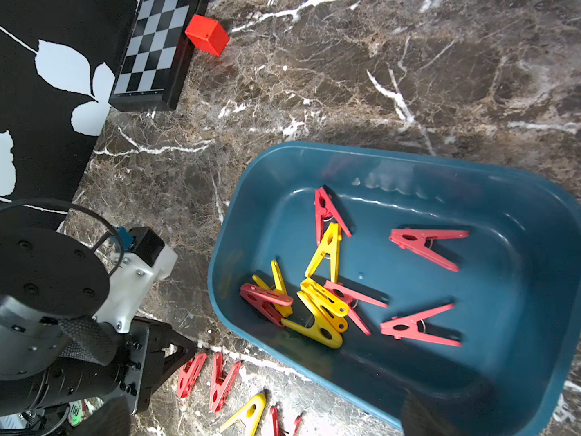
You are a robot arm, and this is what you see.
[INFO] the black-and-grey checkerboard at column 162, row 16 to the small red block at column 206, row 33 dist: 11.9 cm
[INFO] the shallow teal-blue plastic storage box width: 16.5 cm
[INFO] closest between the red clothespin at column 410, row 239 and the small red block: The red clothespin
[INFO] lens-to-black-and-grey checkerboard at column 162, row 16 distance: 44.1 cm
